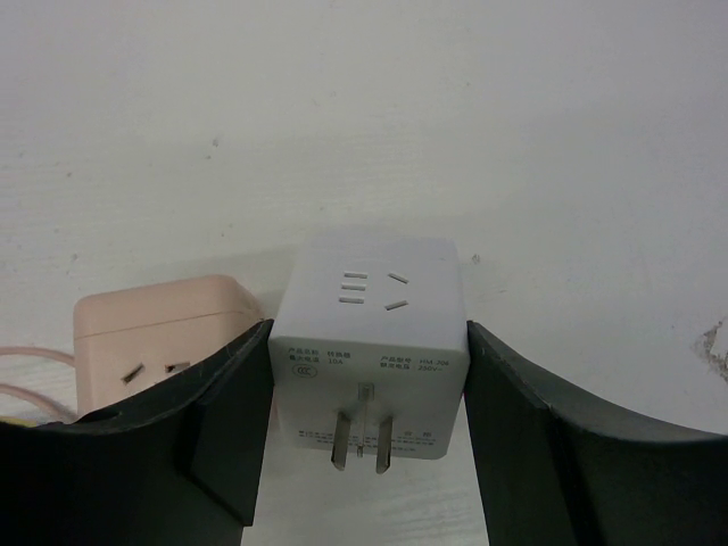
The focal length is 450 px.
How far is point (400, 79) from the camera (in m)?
0.238
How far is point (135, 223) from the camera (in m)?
0.211
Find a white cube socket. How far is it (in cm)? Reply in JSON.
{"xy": [370, 357], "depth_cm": 12.8}
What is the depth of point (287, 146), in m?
0.225
